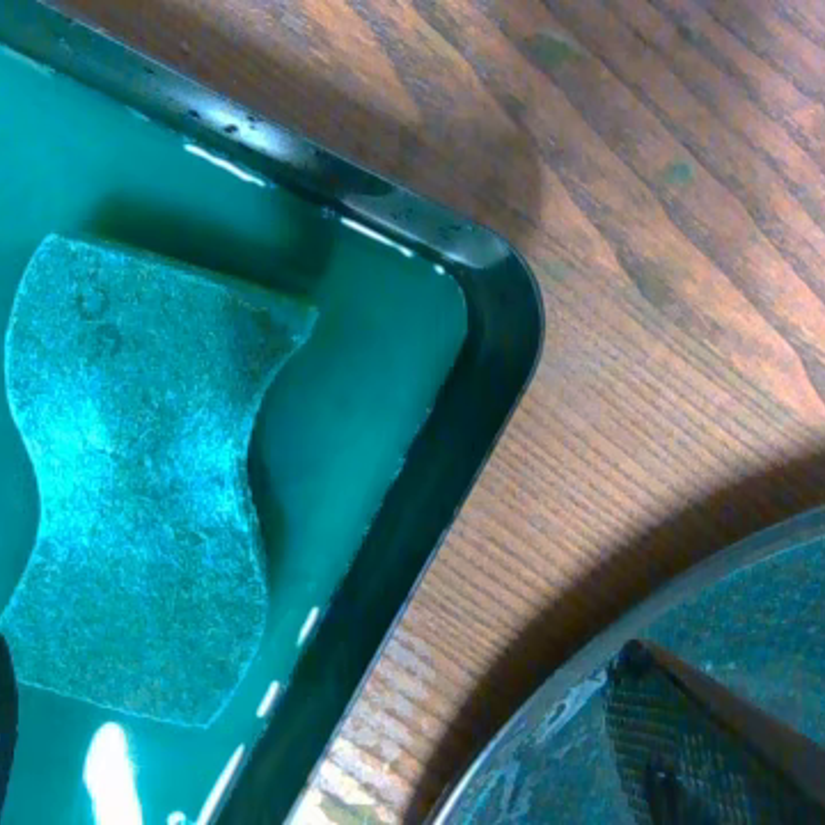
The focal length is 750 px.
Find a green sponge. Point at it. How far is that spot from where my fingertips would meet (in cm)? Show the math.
Where the fingertips would meet: at (303, 676), depth ≈ 9.5 cm
Green sponge: at (152, 344), depth ≈ 17.8 cm
Ahead = object depth − fingertip depth = 17.8 − 9.5 = 8.3 cm
Right of the fingertips ≈ -3.7 cm
Down from the fingertips ≈ -5.0 cm
Straight-line distance = √(ahead² + right² + down²) = √(8.3² + (-3.7)² + (-5.0)²) = 10.4 cm
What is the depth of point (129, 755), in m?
0.22
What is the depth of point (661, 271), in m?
0.21
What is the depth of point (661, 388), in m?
0.21
